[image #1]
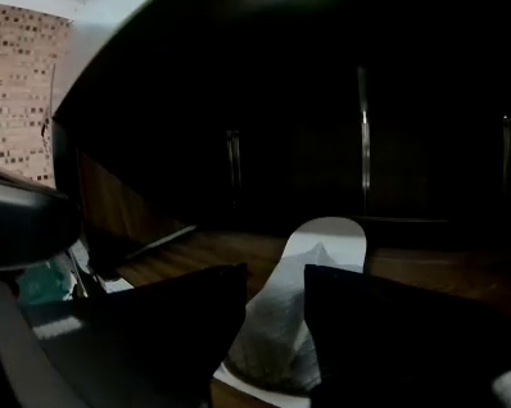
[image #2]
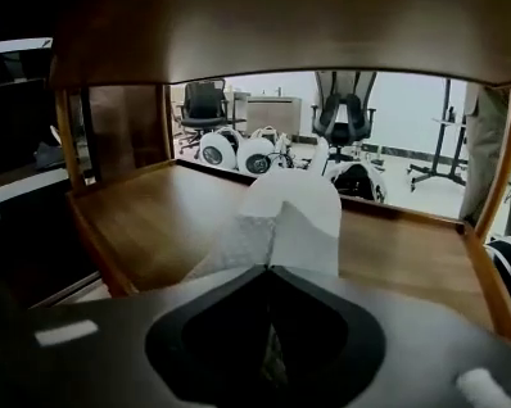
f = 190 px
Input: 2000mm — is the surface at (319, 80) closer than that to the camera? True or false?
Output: True.
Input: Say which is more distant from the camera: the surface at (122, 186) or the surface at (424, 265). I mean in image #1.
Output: surface at (122, 186)
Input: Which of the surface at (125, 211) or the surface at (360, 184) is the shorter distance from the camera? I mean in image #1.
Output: surface at (125, 211)
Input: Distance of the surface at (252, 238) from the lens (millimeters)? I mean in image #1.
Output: 375
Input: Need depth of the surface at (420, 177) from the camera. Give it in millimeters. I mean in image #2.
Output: 1410
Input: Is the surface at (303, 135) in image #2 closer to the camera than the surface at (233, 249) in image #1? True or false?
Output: False.
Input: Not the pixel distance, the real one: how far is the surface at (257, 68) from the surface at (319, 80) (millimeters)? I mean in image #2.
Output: 1540
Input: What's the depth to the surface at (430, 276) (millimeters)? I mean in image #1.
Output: 193
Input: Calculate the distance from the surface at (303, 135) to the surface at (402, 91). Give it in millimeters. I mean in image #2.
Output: 1643
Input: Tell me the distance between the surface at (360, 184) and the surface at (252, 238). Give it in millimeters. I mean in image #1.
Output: 273
